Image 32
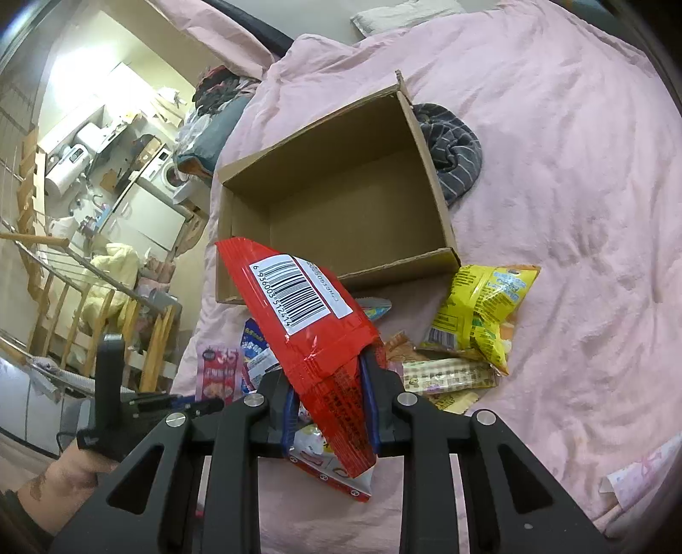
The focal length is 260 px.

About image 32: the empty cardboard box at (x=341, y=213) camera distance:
13.7 in.
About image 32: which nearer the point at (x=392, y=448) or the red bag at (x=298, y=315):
The point at (x=392, y=448).
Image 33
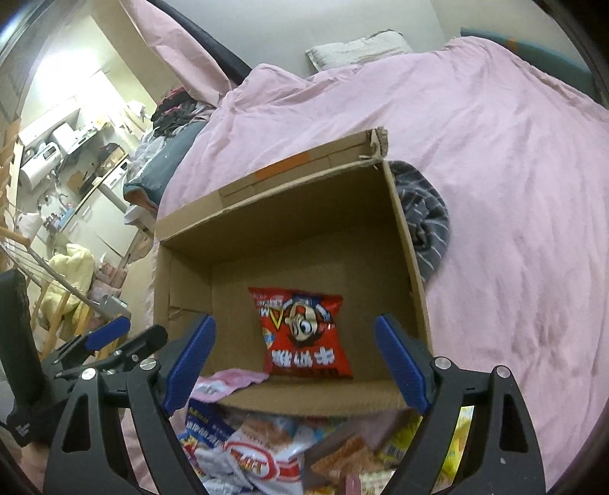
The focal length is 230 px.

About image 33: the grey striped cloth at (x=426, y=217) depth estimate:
9.5 in.
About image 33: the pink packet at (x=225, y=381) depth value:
8.6 in.
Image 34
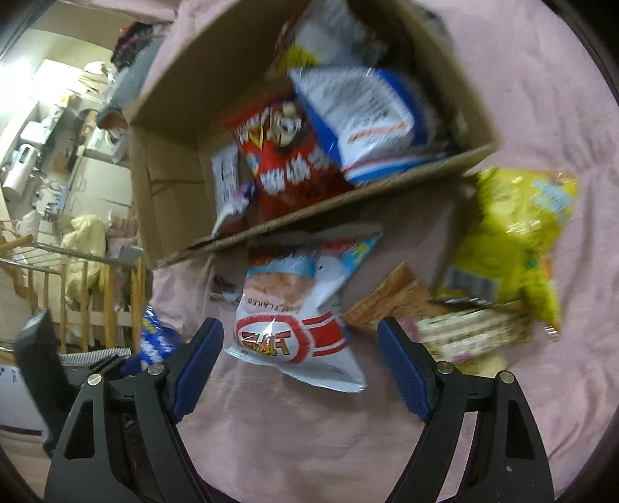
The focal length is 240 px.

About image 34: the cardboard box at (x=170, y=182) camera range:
9.2 in.
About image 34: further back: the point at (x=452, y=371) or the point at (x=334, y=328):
The point at (x=334, y=328).
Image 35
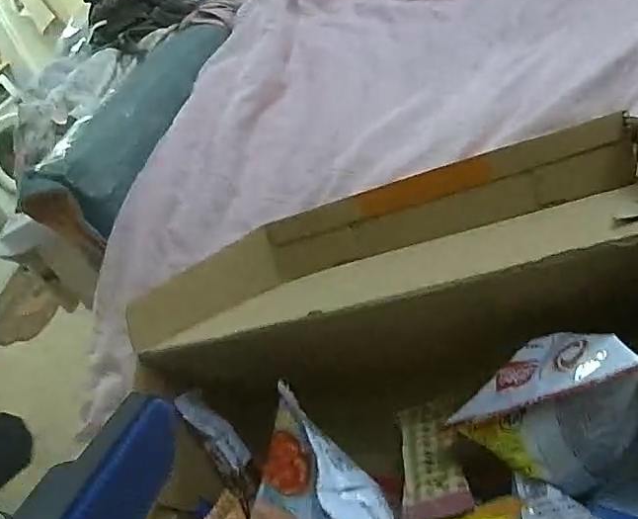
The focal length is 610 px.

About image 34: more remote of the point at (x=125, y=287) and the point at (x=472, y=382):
The point at (x=125, y=287).
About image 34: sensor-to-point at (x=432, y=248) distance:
5.7 in.
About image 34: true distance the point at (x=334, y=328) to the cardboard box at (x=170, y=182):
9.2 in.
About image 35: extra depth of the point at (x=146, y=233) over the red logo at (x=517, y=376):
13.4 in.
